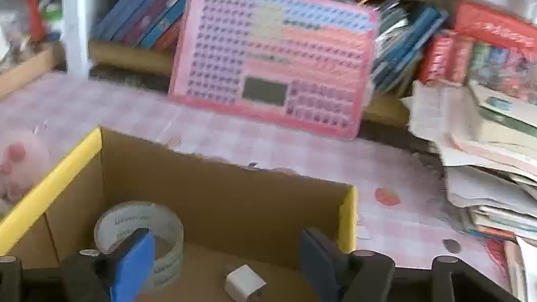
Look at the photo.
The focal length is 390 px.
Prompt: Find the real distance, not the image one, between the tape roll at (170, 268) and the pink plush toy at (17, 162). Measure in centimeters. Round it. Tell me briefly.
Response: About 21 centimeters, straight-line.

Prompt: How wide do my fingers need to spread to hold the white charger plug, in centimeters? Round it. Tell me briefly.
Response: I'd say 3 centimeters.

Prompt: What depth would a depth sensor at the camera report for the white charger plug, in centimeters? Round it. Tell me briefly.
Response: About 32 centimeters from the camera.

